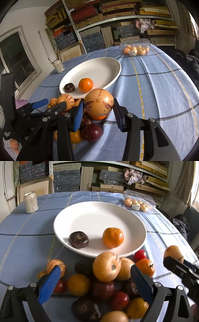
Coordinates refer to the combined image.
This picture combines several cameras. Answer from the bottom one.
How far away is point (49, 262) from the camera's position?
14.0cm

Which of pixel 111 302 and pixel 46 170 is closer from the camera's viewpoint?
pixel 111 302

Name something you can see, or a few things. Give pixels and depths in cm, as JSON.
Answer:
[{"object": "pale can", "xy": [31, 202], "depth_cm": 28.0}, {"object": "orange", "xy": [112, 239], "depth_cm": 18.6}, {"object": "dark purple fruit", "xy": [79, 239], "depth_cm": 18.6}, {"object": "yellow-orange fruit", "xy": [106, 266], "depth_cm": 12.2}, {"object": "white plate", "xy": [95, 211], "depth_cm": 32.4}]

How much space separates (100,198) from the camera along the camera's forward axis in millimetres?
457

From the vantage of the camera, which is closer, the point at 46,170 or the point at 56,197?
the point at 56,197

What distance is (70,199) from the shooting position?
41.9 cm

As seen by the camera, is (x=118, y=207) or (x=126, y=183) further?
(x=126, y=183)

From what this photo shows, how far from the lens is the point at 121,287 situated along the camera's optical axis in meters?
0.154

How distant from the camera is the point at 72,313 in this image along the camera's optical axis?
0.111m

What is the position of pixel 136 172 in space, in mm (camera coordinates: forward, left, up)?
(981, -570, 1025)

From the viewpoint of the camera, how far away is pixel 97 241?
224mm

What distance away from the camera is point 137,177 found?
98.9 cm

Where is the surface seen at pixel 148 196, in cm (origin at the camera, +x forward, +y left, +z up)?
(41.1, -27.7, 24.9)

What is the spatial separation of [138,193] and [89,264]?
1.603 ft

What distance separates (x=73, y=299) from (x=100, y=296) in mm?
49

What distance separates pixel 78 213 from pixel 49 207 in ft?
0.580

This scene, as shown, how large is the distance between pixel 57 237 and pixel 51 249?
0.145ft

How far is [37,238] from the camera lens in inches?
8.48
